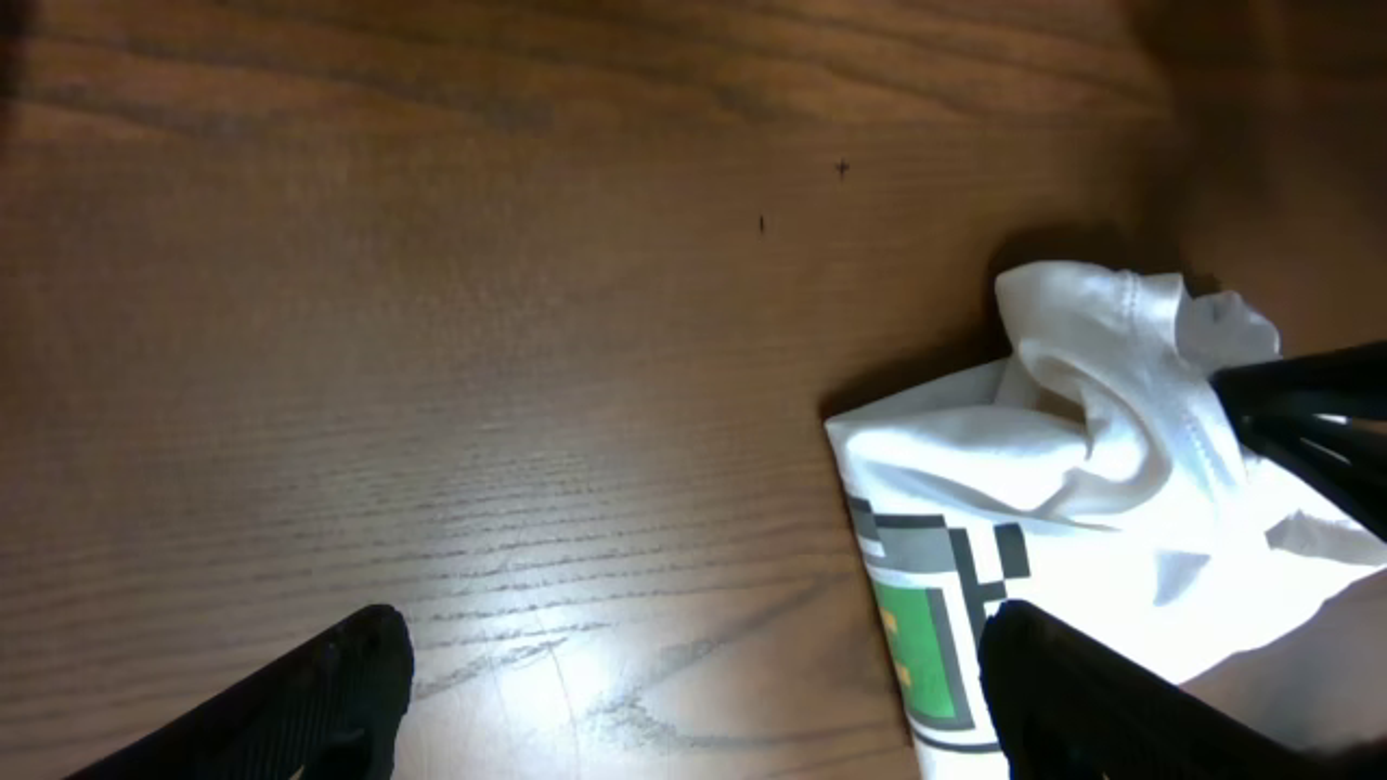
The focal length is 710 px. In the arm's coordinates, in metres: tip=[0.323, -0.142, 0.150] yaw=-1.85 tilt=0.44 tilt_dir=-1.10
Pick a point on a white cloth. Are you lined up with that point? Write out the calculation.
White cloth: pixel (1067, 443)
Where the gripper would land: (545, 416)
Gap right in the picture ≈ 0.173 m
Gap up in the picture ≈ -0.008 m
Picture right, in the arm's axes = (cos(yaw), sin(yaw)) = (cos(-1.85), sin(-1.85)) = (-0.276, -0.961)
Picture up, in the arm's axes = (-sin(yaw), cos(yaw)) = (0.961, -0.276)
Move = gap right × picture right + gap up × picture up = 0.173 × (-0.276, -0.961) + (-0.008) × (0.961, -0.276) = (-0.055, -0.164) m
Goal = tip + move = (0.323, -0.142) + (-0.055, -0.164) = (0.268, -0.306) m
Length of the move = √((-0.055)² + (-0.164)²) = 0.173 m
Lined up (within 0.02 m)? 0.173 ≥ 0.02, so no
